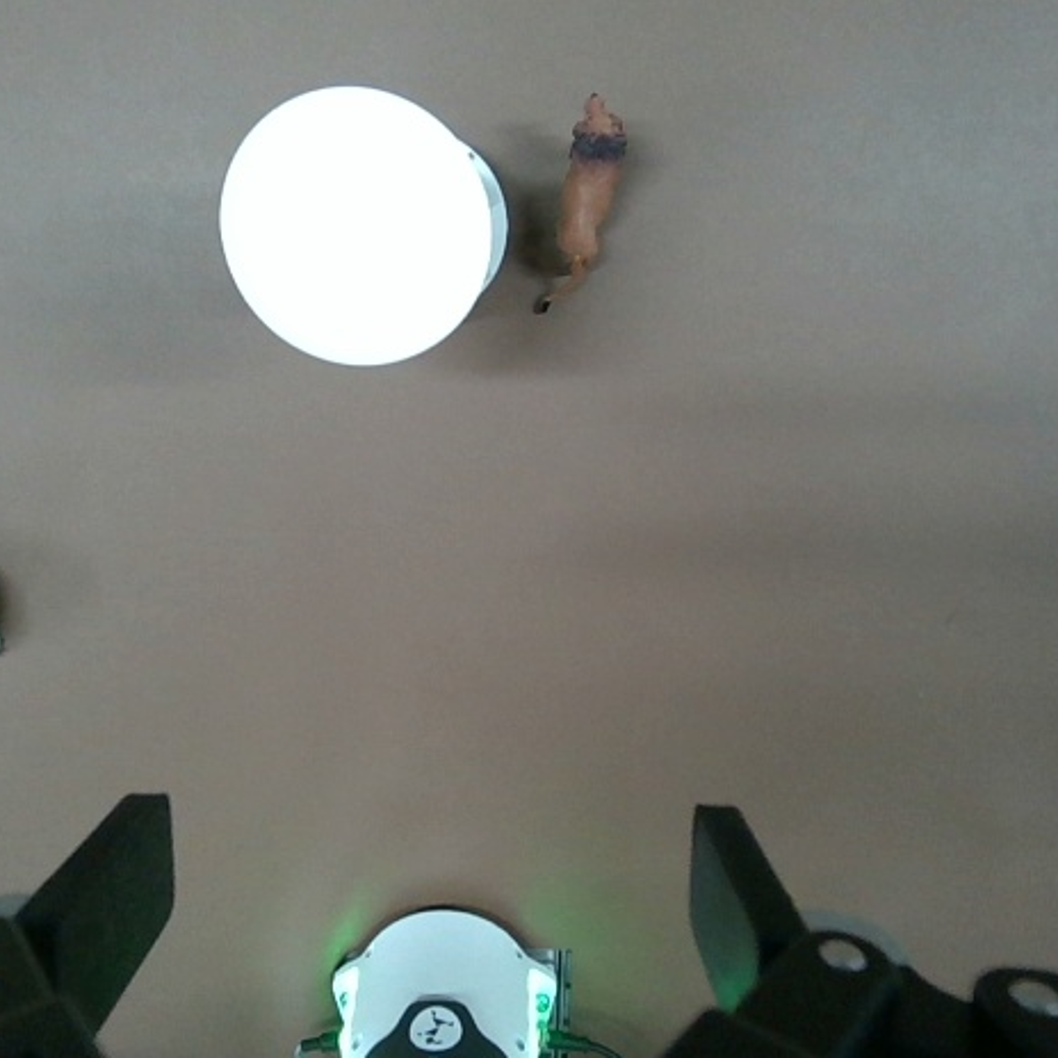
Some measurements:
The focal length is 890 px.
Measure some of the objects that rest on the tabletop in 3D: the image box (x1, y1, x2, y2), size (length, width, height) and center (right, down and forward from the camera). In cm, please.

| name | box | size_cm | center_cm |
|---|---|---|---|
| brown animal figurine | [534, 93, 627, 315] | [12.4, 3.2, 7.5] | [3.2, -19.6, 55.2] |

